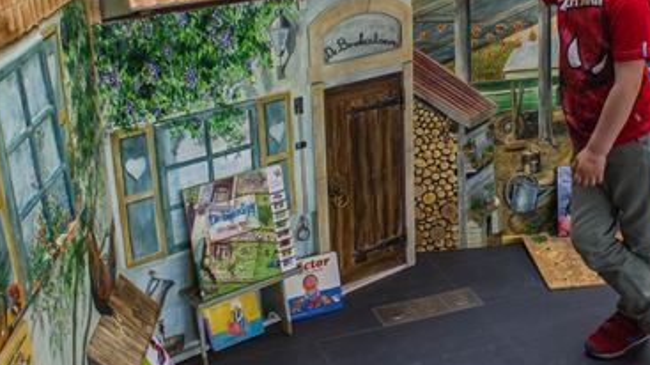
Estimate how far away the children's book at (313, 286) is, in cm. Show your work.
Endpoints: (284, 292), (340, 279)
Real span ≈ 25.2 cm
Apparent span = √((340 - 284)² + (292 - 279)²) = 57 px
Focal length ≈ 860 px
Distance = focal length × real span / apparent span = 860 × 25.2 / 57 = 380.2 cm
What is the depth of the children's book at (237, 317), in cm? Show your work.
Endpoints: (205, 331), (262, 310)
Real span ≈ 24.6 cm
Apparent span = √((262 - 205)² + (331 - 310)²) = 61 px
Distance = focal length × real span / apparent span = 860 × 24.6 / 61 = 346.8 cm
